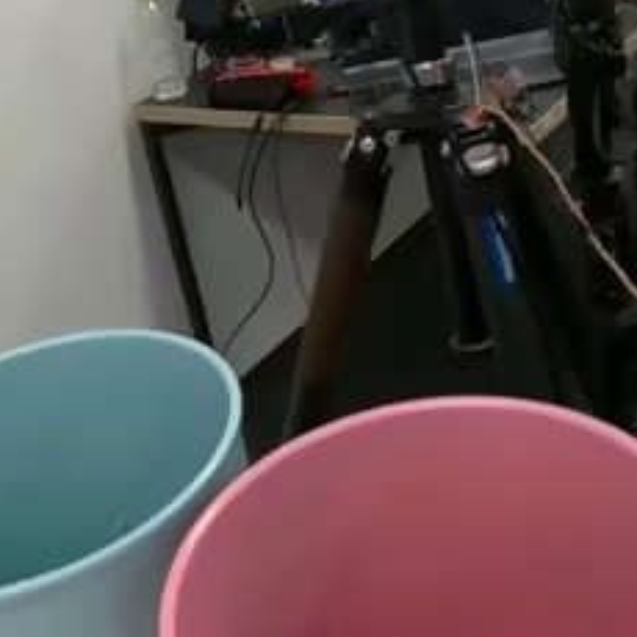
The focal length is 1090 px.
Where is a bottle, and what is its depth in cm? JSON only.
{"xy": [153, 48], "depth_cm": 203.3}
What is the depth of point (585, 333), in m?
0.900
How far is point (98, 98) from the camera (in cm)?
193.1
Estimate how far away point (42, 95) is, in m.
1.832
